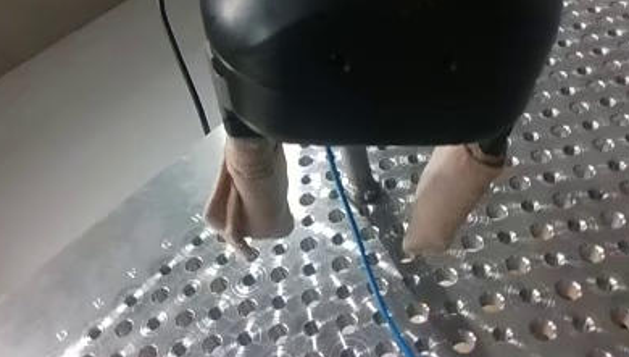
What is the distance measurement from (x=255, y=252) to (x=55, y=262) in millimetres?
110

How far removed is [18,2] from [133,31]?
470 mm

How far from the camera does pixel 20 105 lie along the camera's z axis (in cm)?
185.5

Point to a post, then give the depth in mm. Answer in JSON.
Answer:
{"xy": [355, 172], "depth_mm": 227}

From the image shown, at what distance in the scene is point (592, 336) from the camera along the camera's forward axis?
0.552ft

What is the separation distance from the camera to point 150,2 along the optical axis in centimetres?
225.7

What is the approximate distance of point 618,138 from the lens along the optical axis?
0.227 metres

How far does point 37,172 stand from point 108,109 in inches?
12.19

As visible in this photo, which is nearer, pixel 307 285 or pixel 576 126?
pixel 307 285

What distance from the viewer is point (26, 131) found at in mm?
1713

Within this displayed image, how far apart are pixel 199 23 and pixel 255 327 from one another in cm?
196.1

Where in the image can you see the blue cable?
(366, 267)

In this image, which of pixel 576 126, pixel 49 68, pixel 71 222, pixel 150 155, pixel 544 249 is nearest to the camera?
pixel 544 249

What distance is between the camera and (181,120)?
155.3 centimetres

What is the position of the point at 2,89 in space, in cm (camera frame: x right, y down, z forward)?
(-123.5, -35.0, 198.6)

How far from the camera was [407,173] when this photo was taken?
242 mm

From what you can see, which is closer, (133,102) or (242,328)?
(242,328)

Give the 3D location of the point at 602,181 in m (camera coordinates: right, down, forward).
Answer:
(0.126, 0.001, 0.212)

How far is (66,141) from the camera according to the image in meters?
1.612
